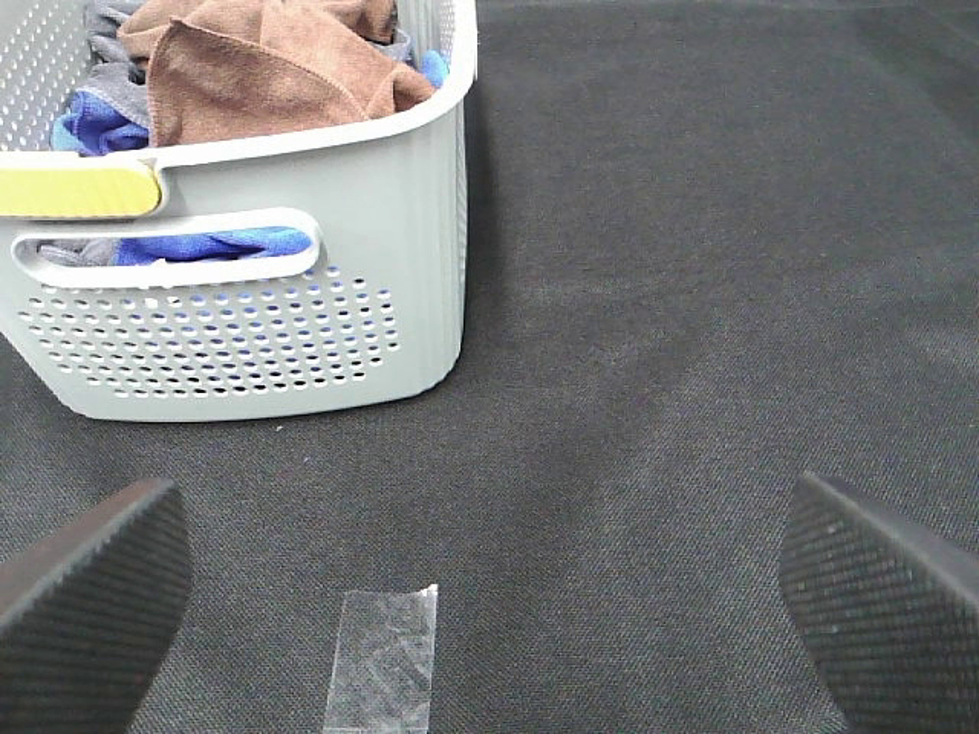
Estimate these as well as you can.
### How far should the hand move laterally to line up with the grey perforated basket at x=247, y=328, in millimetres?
Left: 110 millimetres

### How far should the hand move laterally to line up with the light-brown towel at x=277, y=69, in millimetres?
Left: 116 millimetres

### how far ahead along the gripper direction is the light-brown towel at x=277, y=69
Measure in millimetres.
368 millimetres

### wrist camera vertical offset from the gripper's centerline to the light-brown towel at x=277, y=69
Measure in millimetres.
Up: 59 millimetres

